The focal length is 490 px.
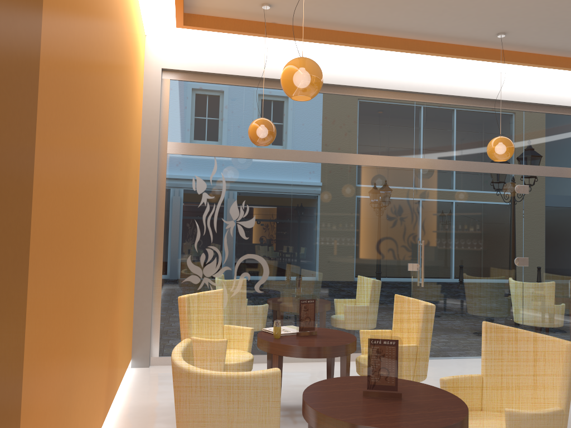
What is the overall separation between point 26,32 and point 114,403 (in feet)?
12.1

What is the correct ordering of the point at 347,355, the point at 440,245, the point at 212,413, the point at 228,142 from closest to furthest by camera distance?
the point at 212,413, the point at 347,355, the point at 228,142, the point at 440,245

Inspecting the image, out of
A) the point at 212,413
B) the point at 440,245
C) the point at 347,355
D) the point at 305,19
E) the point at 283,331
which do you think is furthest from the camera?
the point at 440,245

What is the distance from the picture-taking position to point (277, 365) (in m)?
3.99

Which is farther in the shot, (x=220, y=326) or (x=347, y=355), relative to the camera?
(x=220, y=326)

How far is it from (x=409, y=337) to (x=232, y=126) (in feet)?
10.6

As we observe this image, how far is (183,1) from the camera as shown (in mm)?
4925

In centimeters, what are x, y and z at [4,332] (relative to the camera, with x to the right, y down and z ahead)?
(-89, 37, 156)

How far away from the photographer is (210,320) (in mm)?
4730

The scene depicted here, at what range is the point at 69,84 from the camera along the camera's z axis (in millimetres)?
2273

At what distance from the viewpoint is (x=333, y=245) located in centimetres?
627

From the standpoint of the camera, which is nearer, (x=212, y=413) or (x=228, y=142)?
(x=212, y=413)

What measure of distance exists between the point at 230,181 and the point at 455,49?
3.24m

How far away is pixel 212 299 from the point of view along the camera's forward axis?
4.77 metres

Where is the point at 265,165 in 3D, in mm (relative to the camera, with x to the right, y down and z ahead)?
(-246, -599, 6142)

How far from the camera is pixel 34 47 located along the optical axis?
5.75 feet

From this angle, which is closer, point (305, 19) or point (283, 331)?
point (283, 331)

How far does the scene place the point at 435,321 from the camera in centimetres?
651

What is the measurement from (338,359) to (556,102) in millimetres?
4653

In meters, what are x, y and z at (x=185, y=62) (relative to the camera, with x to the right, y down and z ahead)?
(-1.19, -1.82, 5.91)

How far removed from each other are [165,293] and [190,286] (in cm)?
30

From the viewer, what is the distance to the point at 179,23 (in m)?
5.44

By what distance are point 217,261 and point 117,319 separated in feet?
5.92
